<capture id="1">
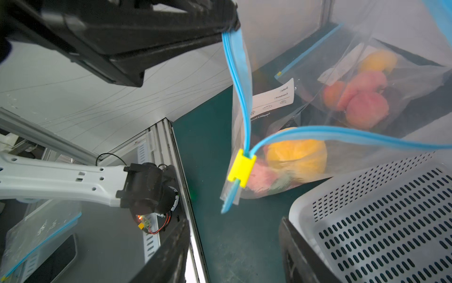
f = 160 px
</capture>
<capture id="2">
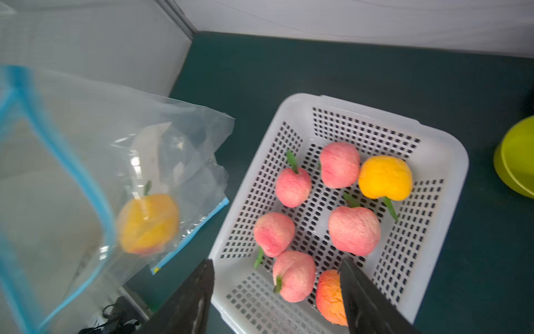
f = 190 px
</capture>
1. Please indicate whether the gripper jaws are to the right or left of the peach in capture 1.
left
